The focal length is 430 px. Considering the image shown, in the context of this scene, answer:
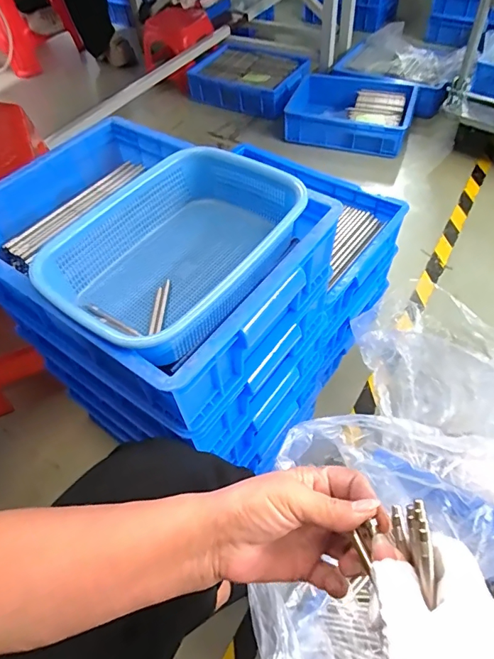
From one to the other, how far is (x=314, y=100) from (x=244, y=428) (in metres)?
1.422

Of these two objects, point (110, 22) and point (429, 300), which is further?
point (110, 22)

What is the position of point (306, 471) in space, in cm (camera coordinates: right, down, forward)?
(4.5, 10.7, 32.6)

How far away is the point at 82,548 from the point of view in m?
0.292

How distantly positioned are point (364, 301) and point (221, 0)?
1874 mm

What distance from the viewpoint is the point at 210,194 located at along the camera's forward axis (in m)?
0.575

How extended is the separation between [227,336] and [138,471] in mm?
152

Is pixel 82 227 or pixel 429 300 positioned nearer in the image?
pixel 82 227

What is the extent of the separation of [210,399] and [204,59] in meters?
1.706

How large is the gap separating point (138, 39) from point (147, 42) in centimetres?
19.8

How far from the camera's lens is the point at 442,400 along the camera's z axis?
0.834 m

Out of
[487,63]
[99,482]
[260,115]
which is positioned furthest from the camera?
[260,115]

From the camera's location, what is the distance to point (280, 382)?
2.009ft

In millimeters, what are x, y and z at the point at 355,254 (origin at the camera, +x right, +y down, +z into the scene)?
(194, -134, 774)

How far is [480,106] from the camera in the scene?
130.0 cm

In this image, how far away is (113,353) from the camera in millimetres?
395

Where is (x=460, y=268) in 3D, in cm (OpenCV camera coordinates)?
(55.6, -15.8, 113.0)

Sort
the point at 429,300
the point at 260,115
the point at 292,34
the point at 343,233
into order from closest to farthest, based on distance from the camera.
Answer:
1. the point at 343,233
2. the point at 429,300
3. the point at 260,115
4. the point at 292,34

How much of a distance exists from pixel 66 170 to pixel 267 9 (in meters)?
1.949

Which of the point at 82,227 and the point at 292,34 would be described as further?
the point at 292,34

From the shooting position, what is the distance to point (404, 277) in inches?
42.08

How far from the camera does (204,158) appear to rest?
1.813 ft

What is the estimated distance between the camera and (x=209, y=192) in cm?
57.4
